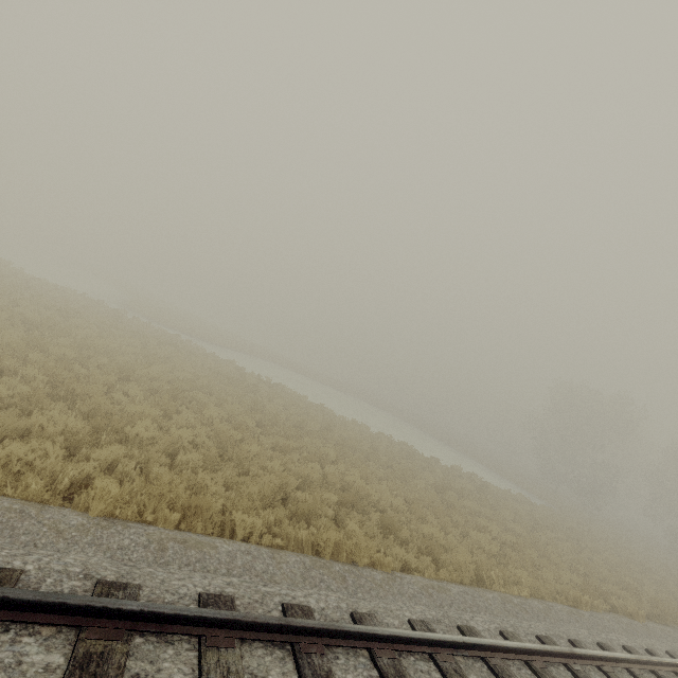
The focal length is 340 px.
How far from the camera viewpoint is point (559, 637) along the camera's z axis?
22.5 ft

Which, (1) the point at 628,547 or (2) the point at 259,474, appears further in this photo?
(1) the point at 628,547

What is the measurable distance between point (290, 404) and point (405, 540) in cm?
1093

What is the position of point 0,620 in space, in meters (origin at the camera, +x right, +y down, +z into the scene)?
(-2.78, 2.31, 2.79)

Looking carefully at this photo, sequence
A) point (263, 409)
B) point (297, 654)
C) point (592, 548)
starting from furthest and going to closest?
point (592, 548), point (263, 409), point (297, 654)

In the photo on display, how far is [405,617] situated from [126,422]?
6.72m

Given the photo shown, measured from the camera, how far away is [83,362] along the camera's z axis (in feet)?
35.8

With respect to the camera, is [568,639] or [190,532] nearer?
[190,532]

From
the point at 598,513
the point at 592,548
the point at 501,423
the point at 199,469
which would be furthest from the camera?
the point at 501,423

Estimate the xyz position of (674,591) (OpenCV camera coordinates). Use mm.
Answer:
(17509, 13194, 17703)

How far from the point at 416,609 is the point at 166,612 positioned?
13.8 ft

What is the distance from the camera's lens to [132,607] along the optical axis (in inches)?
126

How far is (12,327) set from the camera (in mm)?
11078

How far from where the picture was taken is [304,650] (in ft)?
12.5

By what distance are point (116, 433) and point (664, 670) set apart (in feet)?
42.8

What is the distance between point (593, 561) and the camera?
16594mm

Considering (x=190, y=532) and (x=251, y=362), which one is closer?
(x=190, y=532)

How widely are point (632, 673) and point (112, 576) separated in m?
9.63

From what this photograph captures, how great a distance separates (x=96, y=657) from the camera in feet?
9.34

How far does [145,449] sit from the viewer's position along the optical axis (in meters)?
7.68

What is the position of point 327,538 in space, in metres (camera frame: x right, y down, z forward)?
(-0.23, 4.14, 7.03)
